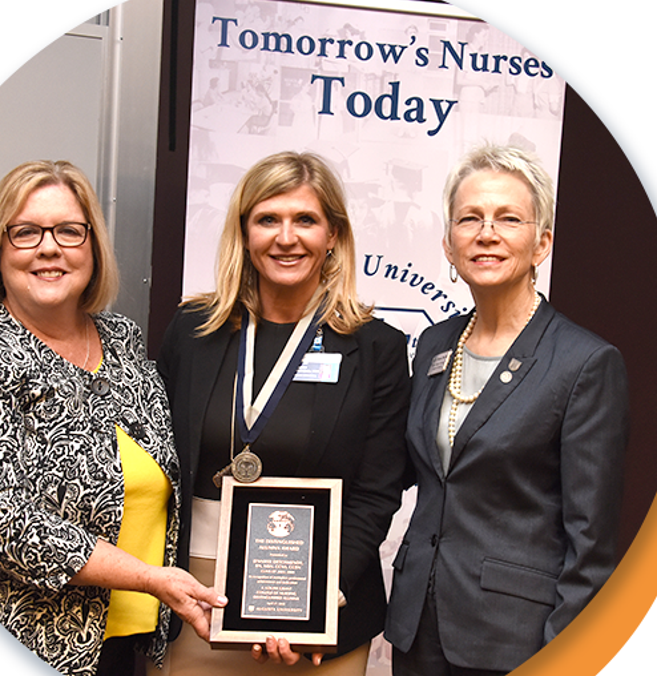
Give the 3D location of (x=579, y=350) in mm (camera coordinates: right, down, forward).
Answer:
(572, 29, 2007)

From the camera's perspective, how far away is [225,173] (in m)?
2.97

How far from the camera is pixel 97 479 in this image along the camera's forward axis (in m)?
1.94

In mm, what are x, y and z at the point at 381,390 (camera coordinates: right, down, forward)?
(135, 135, 2239)

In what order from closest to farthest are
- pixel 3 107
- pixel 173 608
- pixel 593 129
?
pixel 173 608
pixel 3 107
pixel 593 129

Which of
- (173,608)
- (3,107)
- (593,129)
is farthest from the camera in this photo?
(593,129)

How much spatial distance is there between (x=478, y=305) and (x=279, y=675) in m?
1.07

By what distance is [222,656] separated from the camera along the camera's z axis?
7.24 feet

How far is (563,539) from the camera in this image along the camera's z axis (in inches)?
80.8

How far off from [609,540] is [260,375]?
92cm

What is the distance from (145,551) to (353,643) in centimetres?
58

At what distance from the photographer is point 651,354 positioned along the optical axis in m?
3.55

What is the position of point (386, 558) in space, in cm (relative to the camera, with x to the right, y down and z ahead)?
(21, 82, 320)

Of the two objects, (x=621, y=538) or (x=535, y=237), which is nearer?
(x=535, y=237)

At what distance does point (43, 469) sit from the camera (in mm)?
1911

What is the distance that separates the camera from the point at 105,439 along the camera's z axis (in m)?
1.98

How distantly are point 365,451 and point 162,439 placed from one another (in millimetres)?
513

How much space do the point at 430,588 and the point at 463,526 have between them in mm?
182

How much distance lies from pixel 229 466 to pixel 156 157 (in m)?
1.38

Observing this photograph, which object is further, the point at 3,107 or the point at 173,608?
the point at 3,107

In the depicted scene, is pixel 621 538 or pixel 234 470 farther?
pixel 621 538

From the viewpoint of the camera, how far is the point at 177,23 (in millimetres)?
2992

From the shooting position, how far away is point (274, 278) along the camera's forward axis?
2155 millimetres
